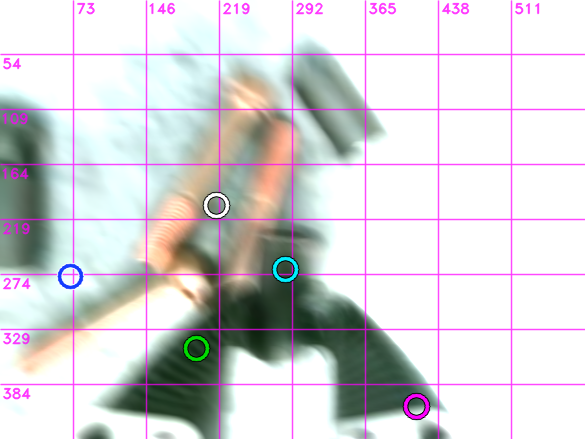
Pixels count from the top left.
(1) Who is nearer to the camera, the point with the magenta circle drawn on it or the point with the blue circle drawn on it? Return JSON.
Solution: {"answer": "point with the magenta circle drawn on it"}
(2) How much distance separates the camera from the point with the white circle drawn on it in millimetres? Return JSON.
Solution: {"answer_mm": 154}
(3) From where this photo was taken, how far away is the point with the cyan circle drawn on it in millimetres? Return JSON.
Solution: {"answer_mm": 105}
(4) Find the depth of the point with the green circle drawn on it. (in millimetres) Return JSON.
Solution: {"answer_mm": 91}
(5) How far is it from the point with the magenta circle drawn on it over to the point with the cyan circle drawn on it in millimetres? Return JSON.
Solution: {"answer_mm": 43}
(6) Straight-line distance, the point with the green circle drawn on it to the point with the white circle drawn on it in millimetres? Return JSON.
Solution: {"answer_mm": 72}
